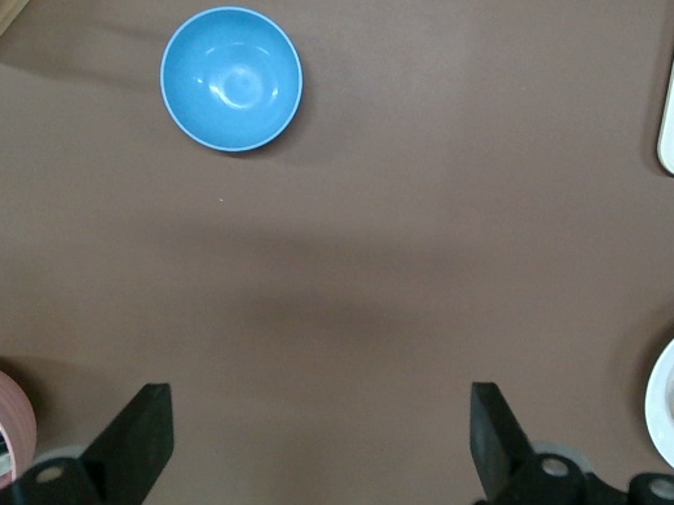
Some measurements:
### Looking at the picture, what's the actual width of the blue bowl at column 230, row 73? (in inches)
Just about 5.3 in.

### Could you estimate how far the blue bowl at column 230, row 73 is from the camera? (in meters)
0.514 m.

